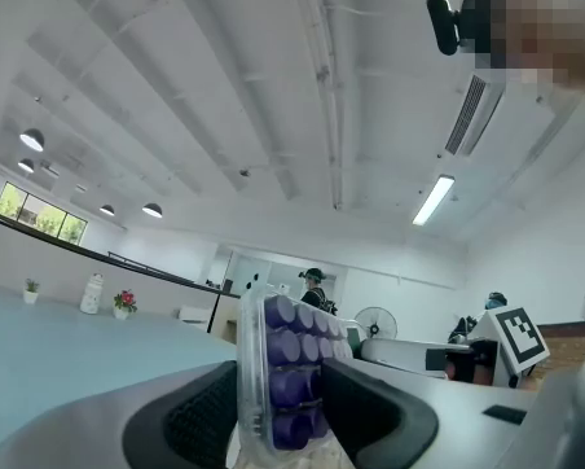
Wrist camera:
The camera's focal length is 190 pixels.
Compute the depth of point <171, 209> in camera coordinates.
5.46 m.

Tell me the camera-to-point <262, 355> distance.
0.08 m.

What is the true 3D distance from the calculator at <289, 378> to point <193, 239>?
5.71 m.

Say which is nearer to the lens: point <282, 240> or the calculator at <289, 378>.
The calculator at <289, 378>.

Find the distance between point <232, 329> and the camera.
1.94 m.

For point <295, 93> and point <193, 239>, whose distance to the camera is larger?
Point <193, 239>.

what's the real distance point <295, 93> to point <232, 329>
3.06 m.

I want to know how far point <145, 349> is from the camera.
0.52 m.

